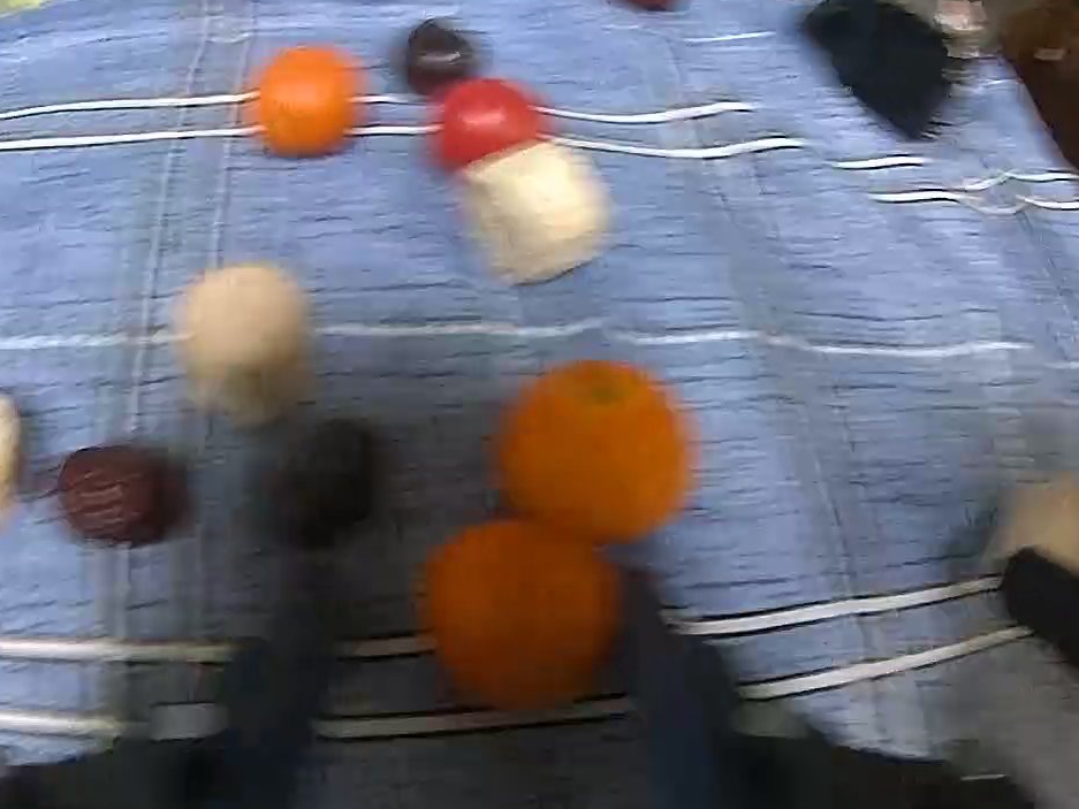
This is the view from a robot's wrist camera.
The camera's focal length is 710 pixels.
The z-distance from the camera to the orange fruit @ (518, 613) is 11 centimeters.
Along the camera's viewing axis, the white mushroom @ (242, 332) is 13 centimeters out.
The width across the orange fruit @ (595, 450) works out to 3 centimeters.
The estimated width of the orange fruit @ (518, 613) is 3 centimeters.
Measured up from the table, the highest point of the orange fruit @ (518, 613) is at 2 centimeters.
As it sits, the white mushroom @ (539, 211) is 3 centimeters tall.
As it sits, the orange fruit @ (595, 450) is 3 centimeters tall.
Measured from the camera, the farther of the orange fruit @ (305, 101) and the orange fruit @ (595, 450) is the orange fruit @ (305, 101).
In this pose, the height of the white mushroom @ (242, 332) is 2 centimeters.
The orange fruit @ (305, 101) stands 2 centimeters high.
